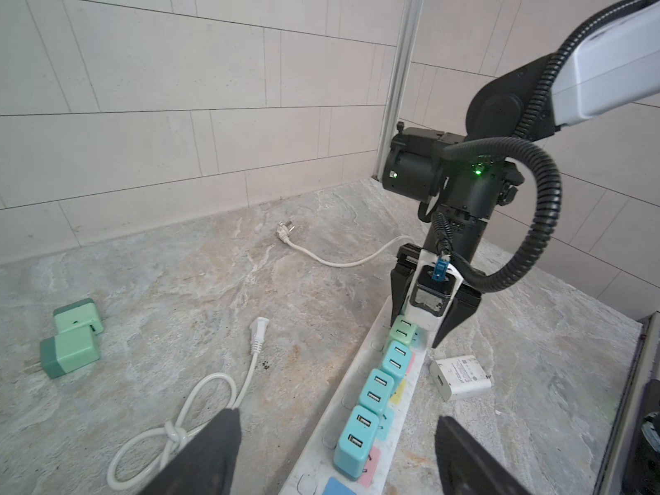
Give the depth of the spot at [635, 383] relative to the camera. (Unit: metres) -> approximately 0.370 metres
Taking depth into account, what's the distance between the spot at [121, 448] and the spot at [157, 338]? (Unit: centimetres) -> approximately 12.6 centimetres
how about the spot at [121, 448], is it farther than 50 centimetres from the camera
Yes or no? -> no
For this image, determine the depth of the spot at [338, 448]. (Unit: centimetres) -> approximately 23.6 centimetres
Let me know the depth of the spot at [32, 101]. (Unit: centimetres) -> approximately 42.8 centimetres
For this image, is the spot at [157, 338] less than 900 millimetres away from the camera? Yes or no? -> yes
